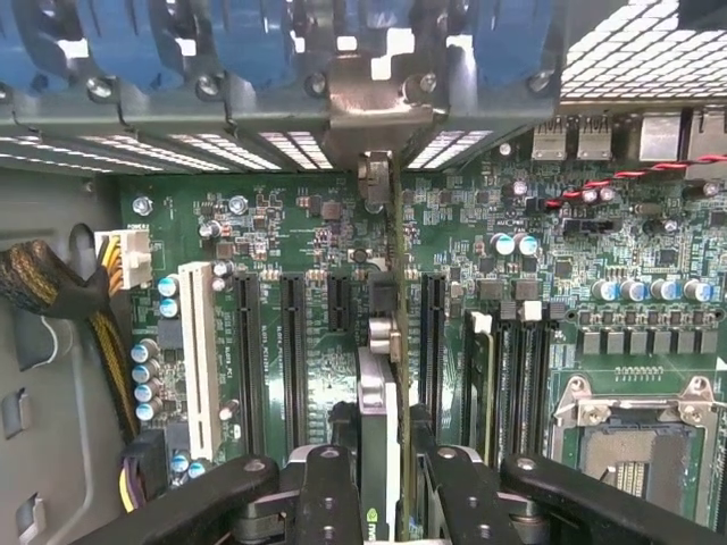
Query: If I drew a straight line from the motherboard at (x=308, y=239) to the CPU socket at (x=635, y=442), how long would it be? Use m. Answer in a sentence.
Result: In the real scene, the motherboard at (x=308, y=239) and the CPU socket at (x=635, y=442) are separated by 0.178 m, point to point.
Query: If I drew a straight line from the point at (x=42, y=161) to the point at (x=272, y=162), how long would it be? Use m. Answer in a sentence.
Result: In the real scene, the point at (x=42, y=161) and the point at (x=272, y=162) are separated by 0.069 m, point to point.
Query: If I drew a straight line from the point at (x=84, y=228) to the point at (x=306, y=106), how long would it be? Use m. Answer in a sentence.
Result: In the real scene, the point at (x=84, y=228) and the point at (x=306, y=106) are separated by 0.146 m, point to point.
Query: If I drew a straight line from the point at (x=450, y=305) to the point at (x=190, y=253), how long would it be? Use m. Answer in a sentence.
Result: In the real scene, the point at (x=450, y=305) and the point at (x=190, y=253) are separated by 0.117 m, point to point.
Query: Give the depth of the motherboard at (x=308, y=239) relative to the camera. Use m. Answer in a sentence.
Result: The estimated depth of the motherboard at (x=308, y=239) from the camera is 0.196 m.
